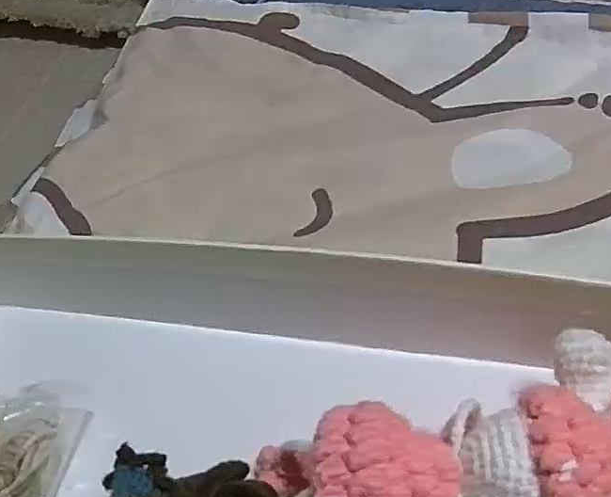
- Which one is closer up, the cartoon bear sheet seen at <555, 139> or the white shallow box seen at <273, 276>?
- The white shallow box
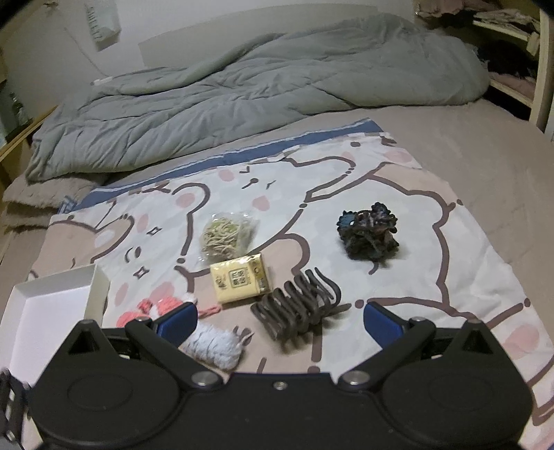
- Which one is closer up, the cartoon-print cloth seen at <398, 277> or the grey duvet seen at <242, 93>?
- The cartoon-print cloth
